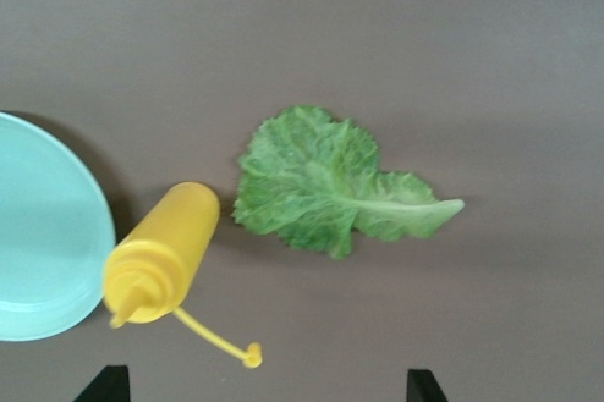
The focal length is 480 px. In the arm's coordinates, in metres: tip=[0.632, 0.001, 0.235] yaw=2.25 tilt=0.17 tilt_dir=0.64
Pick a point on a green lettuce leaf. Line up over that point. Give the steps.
Green lettuce leaf: pixel (313, 186)
Spot straight below the gripper: (289, 204)
Error right in the image ≈ 0.019 m
Error up in the image ≈ 0.014 m
Image right, in the arm's axes = (cos(yaw), sin(yaw)) = (cos(2.25), sin(2.25)) = (-0.628, 0.778)
Image up, in the arm's axes = (-sin(yaw), cos(yaw)) = (-0.778, -0.628)
Move = error right × image right + error up × image up = 0.019 × (-0.628, 0.778) + 0.014 × (-0.778, -0.628) = (-0.023, 0.006) m
Target = tip + move = (0.632, 0.001) + (-0.023, 0.006) = (0.609, 0.007) m
Distance to move = √((-0.023)² + 0.006²) = 0.024 m
Lined up before the move (within 0.02 m)? 0.024 ≥ 0.02, so no
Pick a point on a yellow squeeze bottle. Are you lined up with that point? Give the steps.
Yellow squeeze bottle: pixel (152, 266)
Spot straight below the gripper: (289, 204)
Error right in the image ≈ -0.069 m
Error up in the image ≈ 0.003 m
Image right, in the arm's axes = (cos(yaw), sin(yaw)) = (cos(2.25), sin(2.25)) = (-0.628, 0.778)
Image up, in the arm's axes = (-sin(yaw), cos(yaw)) = (-0.778, -0.628)
Move = error right × image right + error up × image up = -0.069 × (-0.628, 0.778) + 0.003 × (-0.778, -0.628) = (0.041, -0.056) m
Target = tip + move = (0.632, 0.001) + (0.041, -0.056) = (0.673, -0.055) m
Distance to move = √(0.041² + (-0.056)²) = 0.069 m
Lined up (within 0.02 m)? 0.069 ≥ 0.02, so no
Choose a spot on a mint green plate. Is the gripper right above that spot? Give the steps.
Mint green plate: pixel (11, 222)
Spot straight below the gripper: (289, 204)
Error right in the image ≈ -0.233 m
Error up in the image ≈ -0.019 m
Image right, in the arm's axes = (cos(yaw), sin(yaw)) = (cos(2.25), sin(2.25)) = (-0.628, 0.778)
Image up, in the arm's axes = (-sin(yaw), cos(yaw)) = (-0.778, -0.628)
Move = error right × image right + error up × image up = -0.233 × (-0.628, 0.778) + (-0.019) × (-0.778, -0.628) = (0.161, -0.169) m
Target = tip + move = (0.632, 0.001) + (0.161, -0.169) = (0.793, -0.168) m
Distance to move = √(0.161² + (-0.169)²) = 0.233 m
Lined up (within 0.02 m)? 0.233 ≥ 0.02, so no
